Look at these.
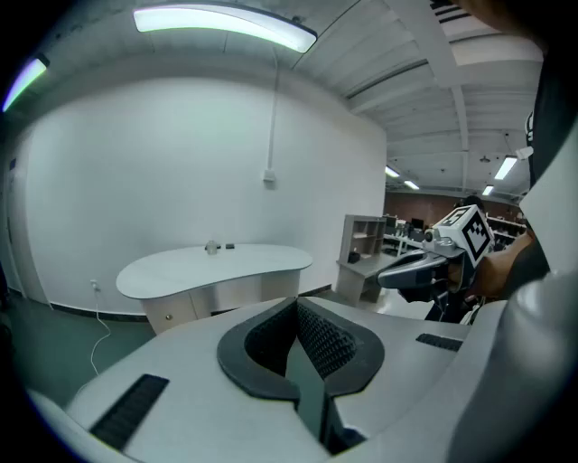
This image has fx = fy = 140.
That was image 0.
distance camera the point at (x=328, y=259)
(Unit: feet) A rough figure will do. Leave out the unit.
5
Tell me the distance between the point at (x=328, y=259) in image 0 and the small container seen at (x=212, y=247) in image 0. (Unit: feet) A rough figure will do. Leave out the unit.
4
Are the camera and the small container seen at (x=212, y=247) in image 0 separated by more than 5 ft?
No
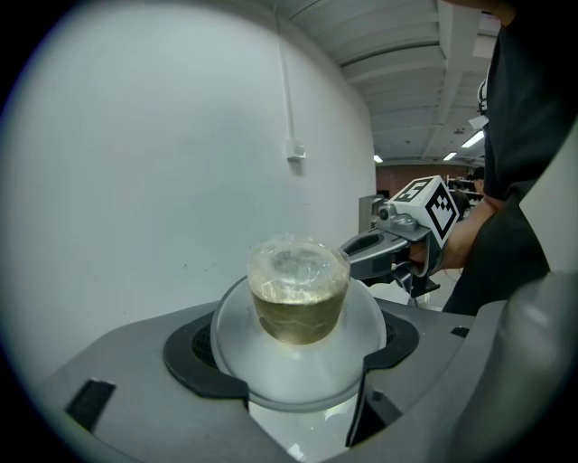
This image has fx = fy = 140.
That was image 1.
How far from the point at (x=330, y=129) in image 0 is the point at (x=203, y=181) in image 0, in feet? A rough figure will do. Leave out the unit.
5
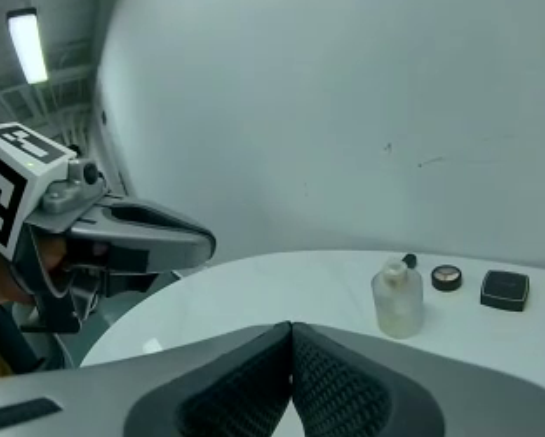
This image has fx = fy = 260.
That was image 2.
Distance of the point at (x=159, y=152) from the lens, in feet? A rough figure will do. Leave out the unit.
5
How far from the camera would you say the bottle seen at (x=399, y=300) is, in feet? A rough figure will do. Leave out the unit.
1
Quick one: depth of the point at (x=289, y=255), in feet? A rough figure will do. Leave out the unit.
2
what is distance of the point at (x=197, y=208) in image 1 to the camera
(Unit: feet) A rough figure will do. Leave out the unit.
1
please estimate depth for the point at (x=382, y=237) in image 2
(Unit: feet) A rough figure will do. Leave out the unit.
2
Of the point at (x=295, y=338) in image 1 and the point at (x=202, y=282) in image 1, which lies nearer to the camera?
point at (x=295, y=338) in image 1
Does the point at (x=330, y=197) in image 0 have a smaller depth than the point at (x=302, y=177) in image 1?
No
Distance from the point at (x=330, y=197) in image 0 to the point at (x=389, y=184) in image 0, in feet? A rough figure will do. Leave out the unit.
14
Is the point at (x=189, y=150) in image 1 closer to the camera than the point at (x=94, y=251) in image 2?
No
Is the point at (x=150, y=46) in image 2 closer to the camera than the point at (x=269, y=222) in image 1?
No
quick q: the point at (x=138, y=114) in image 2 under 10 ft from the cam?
Yes
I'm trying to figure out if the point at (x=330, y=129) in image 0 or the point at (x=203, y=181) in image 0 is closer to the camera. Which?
point at (x=203, y=181) in image 0
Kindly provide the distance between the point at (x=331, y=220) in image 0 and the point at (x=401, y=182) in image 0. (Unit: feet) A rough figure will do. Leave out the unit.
14
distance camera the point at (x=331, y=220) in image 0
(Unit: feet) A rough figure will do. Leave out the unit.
5
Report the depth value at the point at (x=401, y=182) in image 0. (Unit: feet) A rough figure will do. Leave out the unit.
12
